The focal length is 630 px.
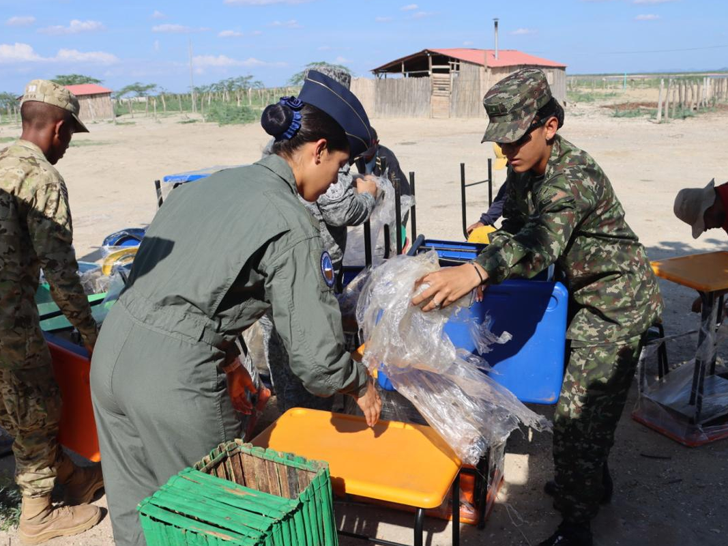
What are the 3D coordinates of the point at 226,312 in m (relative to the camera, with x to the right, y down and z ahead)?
(-0.41, 0.12, 1.85)

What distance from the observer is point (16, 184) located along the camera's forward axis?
2589 millimetres

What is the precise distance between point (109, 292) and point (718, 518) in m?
3.44

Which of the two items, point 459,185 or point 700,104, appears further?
point 700,104

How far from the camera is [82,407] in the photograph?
3.16 m

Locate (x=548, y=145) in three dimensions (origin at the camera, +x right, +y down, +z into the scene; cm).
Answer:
(72, -50, 245)

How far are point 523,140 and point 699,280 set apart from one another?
1498 mm

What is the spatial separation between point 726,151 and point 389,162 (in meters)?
12.5

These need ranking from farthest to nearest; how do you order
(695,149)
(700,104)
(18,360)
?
(700,104)
(695,149)
(18,360)

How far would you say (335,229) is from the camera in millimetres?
3387

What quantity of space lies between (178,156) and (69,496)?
608 inches

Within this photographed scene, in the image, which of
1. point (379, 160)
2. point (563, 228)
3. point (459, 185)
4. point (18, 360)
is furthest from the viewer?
point (459, 185)

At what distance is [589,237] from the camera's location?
96.5 inches

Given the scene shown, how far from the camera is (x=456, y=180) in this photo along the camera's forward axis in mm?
12421

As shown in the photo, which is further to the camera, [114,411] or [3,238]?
[3,238]

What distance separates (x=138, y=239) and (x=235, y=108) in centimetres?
2873

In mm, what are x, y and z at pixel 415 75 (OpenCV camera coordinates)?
(2491, -9618, 30561)

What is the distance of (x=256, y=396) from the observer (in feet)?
11.3

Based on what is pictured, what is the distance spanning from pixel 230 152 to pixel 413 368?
16.5 meters

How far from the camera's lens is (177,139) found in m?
22.8

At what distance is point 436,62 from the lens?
1134 inches

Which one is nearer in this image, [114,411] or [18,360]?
[114,411]

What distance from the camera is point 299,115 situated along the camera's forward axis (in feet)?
6.25
